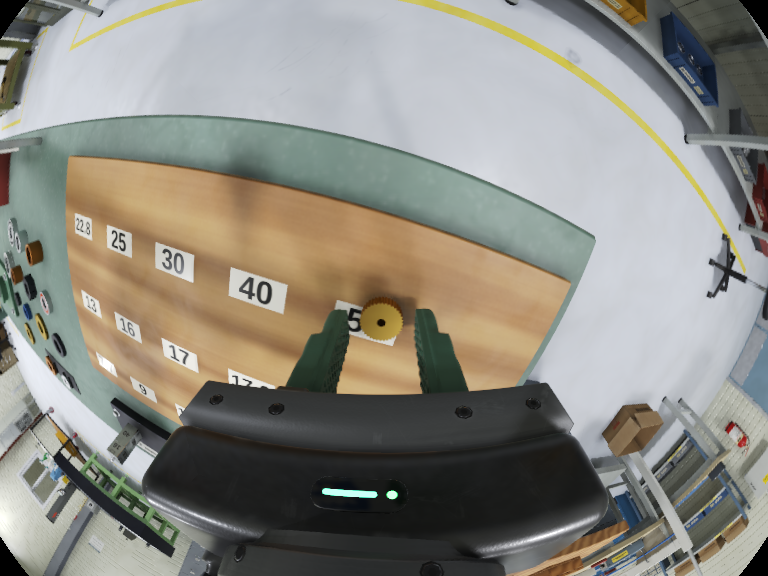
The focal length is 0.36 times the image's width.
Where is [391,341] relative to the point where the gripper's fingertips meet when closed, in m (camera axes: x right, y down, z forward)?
(0.006, 0.015, 0.022)

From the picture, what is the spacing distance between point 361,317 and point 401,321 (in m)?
0.024

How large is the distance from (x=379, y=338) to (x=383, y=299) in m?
0.024

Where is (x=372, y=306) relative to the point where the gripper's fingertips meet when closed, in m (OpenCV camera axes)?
(-0.005, -0.011, -0.002)

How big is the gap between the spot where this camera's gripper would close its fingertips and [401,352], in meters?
0.037

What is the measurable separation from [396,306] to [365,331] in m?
0.024

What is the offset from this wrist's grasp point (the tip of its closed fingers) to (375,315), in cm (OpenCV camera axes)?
(-0.4, -0.5, 0.0)

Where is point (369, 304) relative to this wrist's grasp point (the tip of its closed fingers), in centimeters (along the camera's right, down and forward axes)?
(-0.7, -1.2, 0.1)

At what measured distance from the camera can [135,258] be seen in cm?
16.8

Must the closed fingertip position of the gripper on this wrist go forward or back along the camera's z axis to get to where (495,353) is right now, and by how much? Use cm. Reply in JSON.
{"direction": "forward", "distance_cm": 2.4}

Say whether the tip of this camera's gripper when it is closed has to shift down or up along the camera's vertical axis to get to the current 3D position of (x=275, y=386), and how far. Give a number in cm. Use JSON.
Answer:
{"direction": "down", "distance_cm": 5.9}

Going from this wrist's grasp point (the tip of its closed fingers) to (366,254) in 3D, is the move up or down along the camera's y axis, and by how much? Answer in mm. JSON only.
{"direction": "up", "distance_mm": 41}

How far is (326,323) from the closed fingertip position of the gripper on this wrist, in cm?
3.5

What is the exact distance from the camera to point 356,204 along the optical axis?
0.508ft

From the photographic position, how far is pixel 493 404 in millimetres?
67

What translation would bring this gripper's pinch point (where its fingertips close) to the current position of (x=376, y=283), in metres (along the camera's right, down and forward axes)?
(-0.003, -0.024, 0.007)

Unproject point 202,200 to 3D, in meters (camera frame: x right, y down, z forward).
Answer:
(-0.123, -0.059, 0.152)

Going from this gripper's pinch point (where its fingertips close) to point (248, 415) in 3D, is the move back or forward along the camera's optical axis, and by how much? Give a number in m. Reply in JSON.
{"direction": "back", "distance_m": 0.099}

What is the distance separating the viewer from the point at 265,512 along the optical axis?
0.037 meters

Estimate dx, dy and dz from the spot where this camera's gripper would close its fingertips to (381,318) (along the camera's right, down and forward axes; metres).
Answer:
(0.000, -0.003, 0.000)
